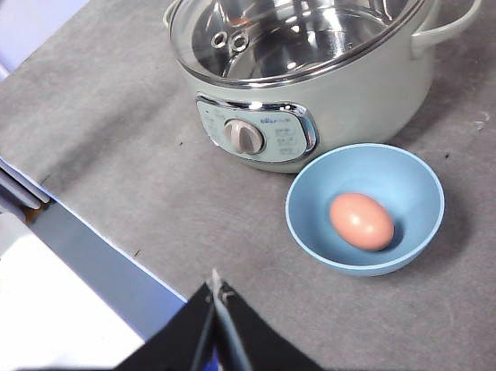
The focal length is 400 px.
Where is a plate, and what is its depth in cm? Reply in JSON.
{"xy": [411, 183], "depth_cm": 34.3}
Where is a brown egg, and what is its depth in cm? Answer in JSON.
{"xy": [362, 221], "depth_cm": 33.4}
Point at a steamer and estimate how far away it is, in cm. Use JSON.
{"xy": [317, 85], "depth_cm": 31.2}
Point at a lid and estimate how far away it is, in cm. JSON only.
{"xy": [281, 40], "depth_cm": 46.3}
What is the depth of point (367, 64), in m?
0.308
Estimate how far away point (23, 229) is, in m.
0.540
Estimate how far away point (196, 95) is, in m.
0.380
